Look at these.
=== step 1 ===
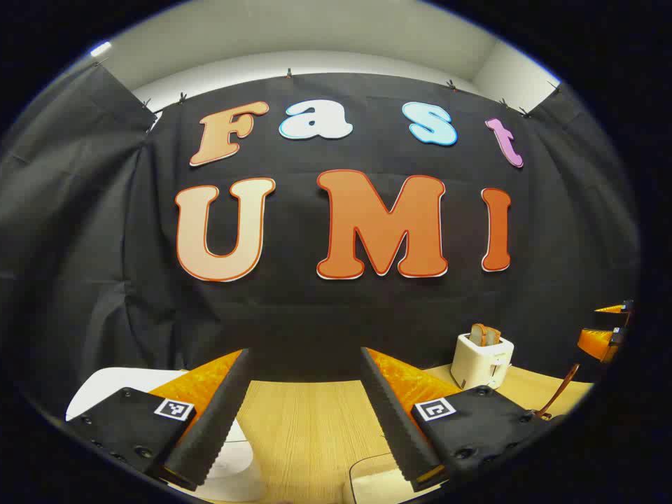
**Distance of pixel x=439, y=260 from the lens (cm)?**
57.5 centimeters

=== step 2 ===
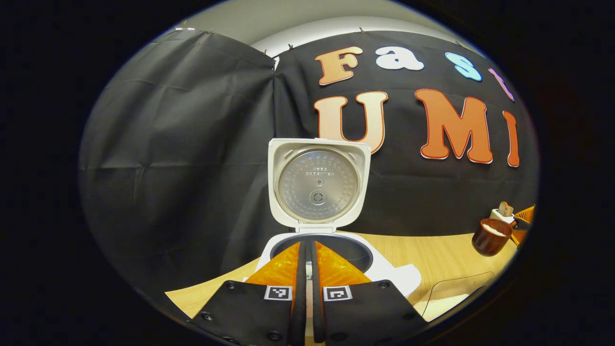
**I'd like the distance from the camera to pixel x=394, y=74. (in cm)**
44.3 centimeters

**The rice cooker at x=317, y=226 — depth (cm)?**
37.3 centimeters

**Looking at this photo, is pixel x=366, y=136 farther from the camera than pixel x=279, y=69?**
No

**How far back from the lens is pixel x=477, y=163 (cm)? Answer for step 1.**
59.7 centimeters

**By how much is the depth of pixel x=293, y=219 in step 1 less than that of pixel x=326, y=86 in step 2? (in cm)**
12.1 centimeters

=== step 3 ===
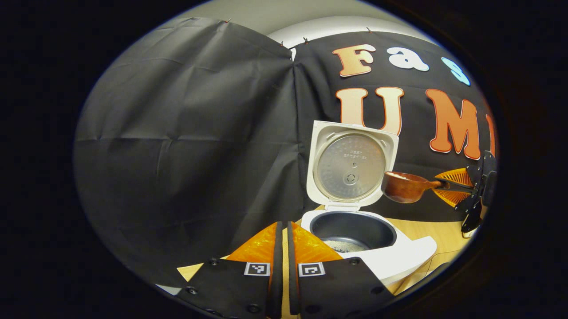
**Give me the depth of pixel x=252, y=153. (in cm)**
68.8 centimeters

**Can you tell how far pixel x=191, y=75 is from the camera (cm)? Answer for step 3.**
41.5 centimeters

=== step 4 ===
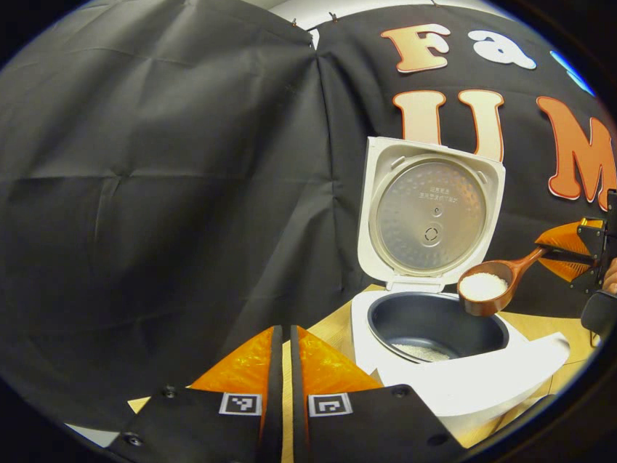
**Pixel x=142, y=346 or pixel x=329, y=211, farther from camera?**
Pixel x=329, y=211

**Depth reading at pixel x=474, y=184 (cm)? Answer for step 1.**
59.1 centimeters

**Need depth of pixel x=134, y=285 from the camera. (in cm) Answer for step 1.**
53.4 centimeters

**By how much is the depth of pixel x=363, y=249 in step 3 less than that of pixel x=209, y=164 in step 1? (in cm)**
33.0 centimeters

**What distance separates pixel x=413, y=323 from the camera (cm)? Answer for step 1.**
57.3 centimeters

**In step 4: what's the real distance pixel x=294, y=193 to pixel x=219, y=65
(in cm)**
54.9 centimeters

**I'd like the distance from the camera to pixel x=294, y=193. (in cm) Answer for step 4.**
74.5 centimeters

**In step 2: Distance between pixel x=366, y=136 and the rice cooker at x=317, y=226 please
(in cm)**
41.2 centimeters

